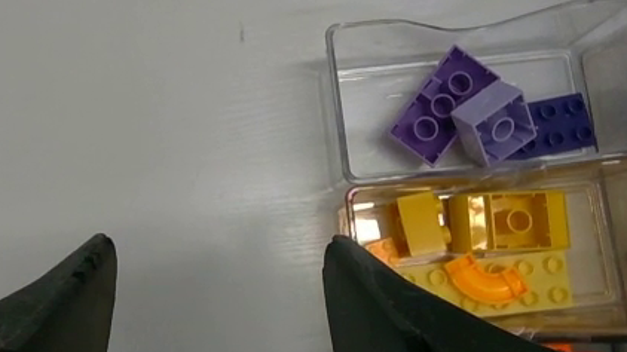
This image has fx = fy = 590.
With pixel rows counted downward from the top edge, which has the smaller row number, the yellow lego near (492, 220) or the purple brick near (495, 125)? the purple brick
If you read the image row by row starting at the bottom edge, which of the yellow lego near (492, 220) or the purple brick near (495, 125) comes up first? the yellow lego
